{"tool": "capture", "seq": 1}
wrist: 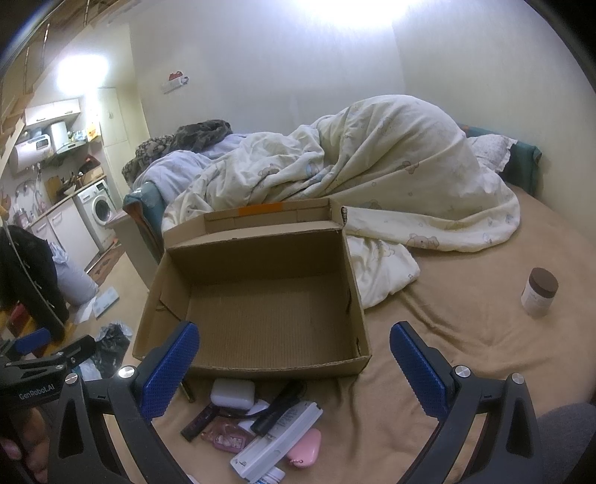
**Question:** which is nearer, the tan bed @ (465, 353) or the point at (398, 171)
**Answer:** The tan bed @ (465, 353).

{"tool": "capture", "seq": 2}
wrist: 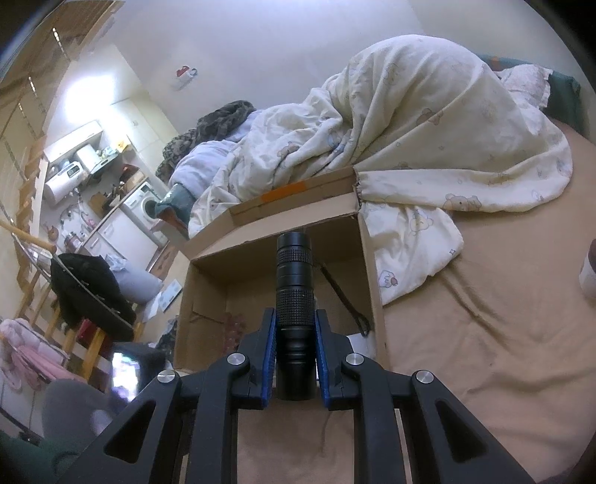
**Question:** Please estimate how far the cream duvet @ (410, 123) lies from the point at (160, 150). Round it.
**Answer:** 3.68 metres.

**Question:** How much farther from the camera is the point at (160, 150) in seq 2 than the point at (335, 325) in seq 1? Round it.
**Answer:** 2.49 metres.

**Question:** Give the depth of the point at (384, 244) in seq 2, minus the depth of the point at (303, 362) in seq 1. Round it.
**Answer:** 0.05 metres.

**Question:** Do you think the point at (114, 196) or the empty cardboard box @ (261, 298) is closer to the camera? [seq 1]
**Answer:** The empty cardboard box @ (261, 298).

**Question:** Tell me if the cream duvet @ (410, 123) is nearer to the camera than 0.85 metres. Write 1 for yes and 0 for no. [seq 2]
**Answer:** 1

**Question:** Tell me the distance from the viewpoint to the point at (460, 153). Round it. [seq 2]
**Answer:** 0.32 metres.

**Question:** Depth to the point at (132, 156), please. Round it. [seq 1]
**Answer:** 2.59 metres.

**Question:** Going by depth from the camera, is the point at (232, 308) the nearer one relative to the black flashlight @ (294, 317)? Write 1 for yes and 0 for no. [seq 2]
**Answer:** 0

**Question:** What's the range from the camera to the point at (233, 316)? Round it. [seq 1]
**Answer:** 0.36 metres.

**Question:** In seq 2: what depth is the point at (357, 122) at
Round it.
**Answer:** 0.40 metres.

